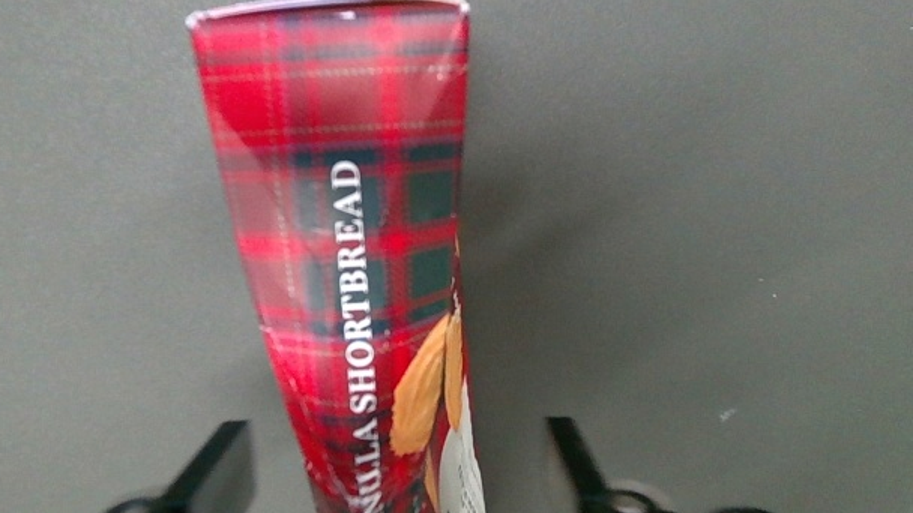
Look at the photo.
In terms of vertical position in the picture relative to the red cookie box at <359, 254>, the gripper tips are further down.
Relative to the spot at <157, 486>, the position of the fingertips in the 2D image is higher.
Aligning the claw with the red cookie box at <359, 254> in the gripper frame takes 0.000 meters left and 0.062 meters up.
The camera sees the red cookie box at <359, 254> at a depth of 0.090 meters.
